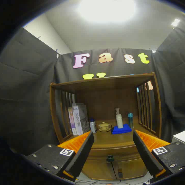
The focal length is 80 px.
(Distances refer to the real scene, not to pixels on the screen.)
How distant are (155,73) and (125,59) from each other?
56.6cm

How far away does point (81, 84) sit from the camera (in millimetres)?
444

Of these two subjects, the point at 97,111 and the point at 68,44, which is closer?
the point at 97,111

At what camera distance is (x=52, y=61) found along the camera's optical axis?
136.1cm

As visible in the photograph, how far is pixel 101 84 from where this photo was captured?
0.48 m

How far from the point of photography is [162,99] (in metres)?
0.90

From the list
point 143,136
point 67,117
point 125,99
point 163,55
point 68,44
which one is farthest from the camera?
point 68,44

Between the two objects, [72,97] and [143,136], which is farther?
[72,97]

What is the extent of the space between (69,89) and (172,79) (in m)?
1.18

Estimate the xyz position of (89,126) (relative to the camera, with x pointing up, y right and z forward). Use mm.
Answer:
(-310, -38, 640)

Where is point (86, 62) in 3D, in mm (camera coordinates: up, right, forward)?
(582, -124, 1348)

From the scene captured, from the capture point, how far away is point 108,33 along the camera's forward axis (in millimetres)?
1891

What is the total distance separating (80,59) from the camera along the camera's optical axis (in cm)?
139.0

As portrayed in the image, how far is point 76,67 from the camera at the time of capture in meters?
1.36

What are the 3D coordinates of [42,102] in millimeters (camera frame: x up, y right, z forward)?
(-138, -657, 934)

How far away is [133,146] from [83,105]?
460 mm

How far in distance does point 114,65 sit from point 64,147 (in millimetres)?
1322

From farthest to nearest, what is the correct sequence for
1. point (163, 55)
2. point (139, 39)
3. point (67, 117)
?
point (139, 39)
point (163, 55)
point (67, 117)

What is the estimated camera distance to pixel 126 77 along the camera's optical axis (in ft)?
1.16

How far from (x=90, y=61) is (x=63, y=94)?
1.00 meters

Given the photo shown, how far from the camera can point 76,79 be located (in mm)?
1302

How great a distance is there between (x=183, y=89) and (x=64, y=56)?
1994 mm

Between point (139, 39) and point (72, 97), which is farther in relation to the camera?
point (139, 39)
